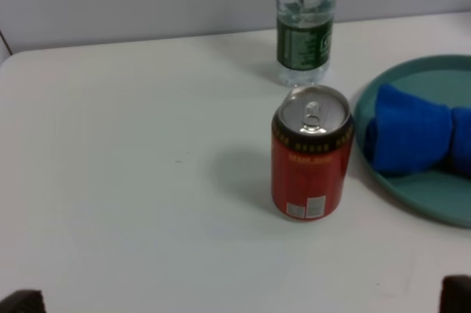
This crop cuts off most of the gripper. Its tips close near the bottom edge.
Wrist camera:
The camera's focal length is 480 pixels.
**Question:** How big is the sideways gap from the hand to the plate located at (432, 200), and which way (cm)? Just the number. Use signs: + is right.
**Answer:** +20.3

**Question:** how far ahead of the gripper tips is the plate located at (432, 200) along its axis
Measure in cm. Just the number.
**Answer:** 32.6

